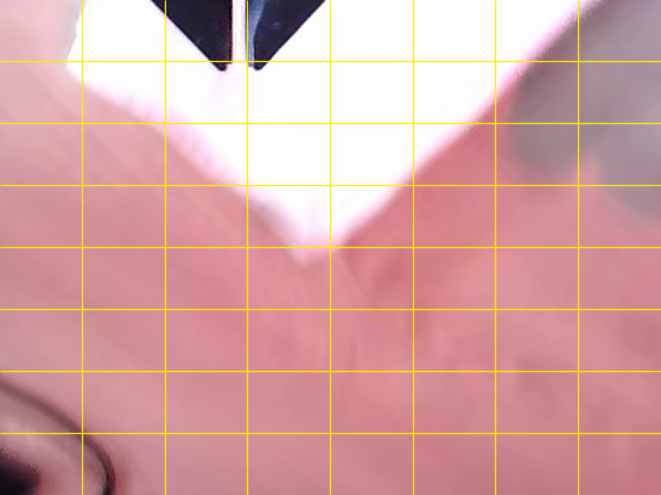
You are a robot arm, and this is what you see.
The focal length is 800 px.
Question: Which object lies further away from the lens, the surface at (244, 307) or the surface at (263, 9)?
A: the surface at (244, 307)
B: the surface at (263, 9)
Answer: A

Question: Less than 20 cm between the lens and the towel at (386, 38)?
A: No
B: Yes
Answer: A

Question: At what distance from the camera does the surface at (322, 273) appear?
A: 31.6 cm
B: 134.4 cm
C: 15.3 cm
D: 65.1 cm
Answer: A

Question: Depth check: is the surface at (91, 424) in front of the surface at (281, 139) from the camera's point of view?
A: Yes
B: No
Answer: B

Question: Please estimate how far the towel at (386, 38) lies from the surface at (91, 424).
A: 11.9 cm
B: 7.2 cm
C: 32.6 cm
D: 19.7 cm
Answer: D

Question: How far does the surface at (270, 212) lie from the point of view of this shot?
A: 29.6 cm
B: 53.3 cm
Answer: A

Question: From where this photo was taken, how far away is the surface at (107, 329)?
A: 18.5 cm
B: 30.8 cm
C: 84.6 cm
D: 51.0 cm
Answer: B

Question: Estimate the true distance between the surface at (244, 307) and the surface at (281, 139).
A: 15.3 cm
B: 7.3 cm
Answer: B

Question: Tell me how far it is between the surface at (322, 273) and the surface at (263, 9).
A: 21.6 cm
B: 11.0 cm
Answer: A

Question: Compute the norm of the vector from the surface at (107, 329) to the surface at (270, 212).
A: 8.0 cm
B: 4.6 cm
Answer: A

